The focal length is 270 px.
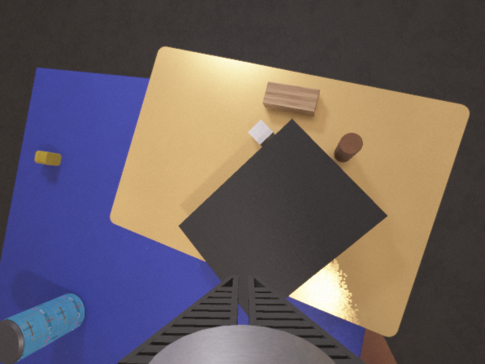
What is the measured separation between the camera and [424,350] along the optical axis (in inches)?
44.86

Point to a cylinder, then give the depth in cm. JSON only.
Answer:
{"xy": [347, 146], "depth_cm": 33.0}

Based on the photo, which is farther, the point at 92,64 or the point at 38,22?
the point at 38,22

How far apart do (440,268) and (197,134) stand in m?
1.194

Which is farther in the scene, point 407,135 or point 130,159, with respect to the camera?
point 130,159

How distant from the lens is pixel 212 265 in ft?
1.308

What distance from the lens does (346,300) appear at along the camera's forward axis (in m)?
0.407

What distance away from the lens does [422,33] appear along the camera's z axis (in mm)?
1186

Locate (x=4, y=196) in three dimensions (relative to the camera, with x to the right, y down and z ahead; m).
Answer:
(-1.533, 0.093, 1.737)

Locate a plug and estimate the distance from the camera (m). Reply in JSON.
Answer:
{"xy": [47, 158], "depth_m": 0.518}

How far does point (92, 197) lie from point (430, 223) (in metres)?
0.568

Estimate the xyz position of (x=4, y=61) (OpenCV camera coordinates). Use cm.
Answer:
(-157.5, -79.7, 178.3)

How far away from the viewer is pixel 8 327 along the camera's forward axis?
16.02 inches

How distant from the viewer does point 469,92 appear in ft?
3.726

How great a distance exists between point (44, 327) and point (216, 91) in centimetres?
47.5

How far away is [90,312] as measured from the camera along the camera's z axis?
51.6 centimetres

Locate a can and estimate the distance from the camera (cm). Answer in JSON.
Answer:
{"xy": [36, 328], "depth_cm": 42.5}

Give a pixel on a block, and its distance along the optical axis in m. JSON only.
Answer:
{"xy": [261, 133], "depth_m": 0.419}

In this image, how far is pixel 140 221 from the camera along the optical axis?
496mm

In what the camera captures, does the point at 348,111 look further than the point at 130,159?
No

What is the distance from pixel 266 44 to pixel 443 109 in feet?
3.731

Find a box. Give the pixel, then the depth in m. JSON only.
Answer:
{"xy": [281, 216], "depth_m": 0.377}
